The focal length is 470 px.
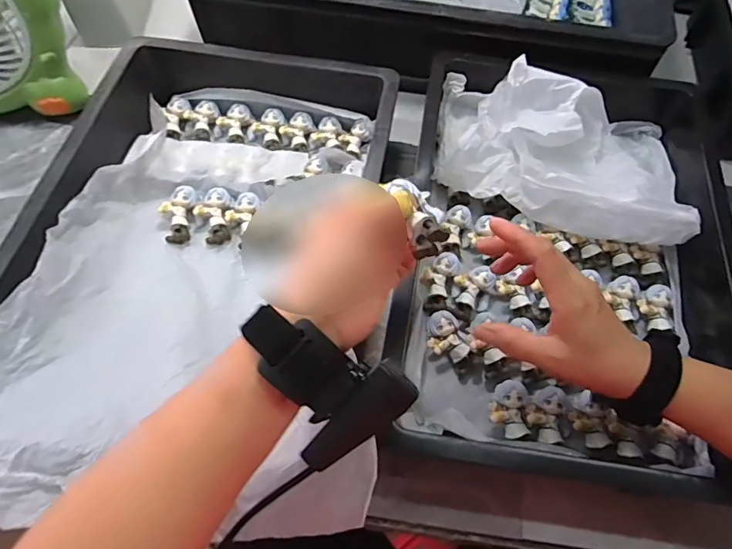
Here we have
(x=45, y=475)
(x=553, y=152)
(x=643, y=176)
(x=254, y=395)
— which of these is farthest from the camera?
(x=553, y=152)

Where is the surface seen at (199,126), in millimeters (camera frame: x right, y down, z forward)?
(-196, -177, 574)

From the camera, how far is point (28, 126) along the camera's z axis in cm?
61.4

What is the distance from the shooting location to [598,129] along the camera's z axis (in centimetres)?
49.4

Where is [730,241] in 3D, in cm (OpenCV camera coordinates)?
(32.2, -2.9, 39.1)

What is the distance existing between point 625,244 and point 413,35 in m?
0.368

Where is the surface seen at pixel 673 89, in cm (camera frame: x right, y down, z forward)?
(33.5, -20.1, 48.6)

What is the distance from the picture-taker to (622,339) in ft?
1.005

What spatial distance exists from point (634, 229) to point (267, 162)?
394 millimetres

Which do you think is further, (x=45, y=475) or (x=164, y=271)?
(x=164, y=271)

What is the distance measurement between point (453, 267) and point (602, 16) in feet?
1.482

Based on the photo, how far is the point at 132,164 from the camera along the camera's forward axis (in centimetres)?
52.6

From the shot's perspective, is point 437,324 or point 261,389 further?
point 437,324

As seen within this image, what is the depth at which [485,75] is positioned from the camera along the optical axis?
0.541 meters

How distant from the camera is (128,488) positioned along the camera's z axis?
22.3cm

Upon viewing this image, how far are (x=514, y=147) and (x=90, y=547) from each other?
19.29 inches

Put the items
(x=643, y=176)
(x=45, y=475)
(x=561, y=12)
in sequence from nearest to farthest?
(x=45, y=475) → (x=643, y=176) → (x=561, y=12)

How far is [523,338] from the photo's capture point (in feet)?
1.058

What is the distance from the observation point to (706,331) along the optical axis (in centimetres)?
41.8

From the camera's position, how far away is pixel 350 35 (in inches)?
24.53

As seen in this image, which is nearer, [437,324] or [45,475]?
[45,475]

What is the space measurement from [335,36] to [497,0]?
25.4 centimetres

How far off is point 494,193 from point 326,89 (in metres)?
0.243
